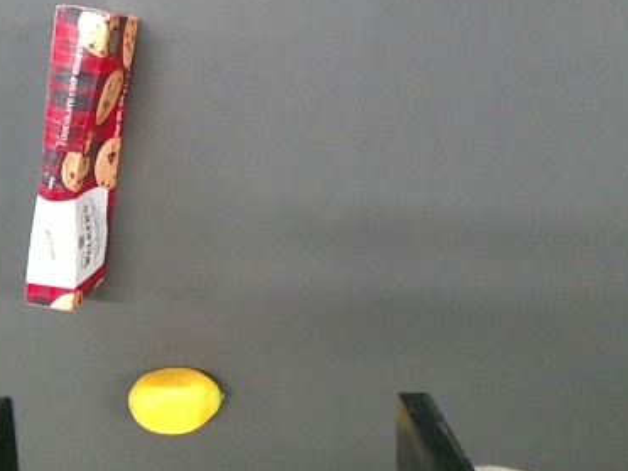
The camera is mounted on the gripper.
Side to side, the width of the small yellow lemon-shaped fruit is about 57 millimetres.
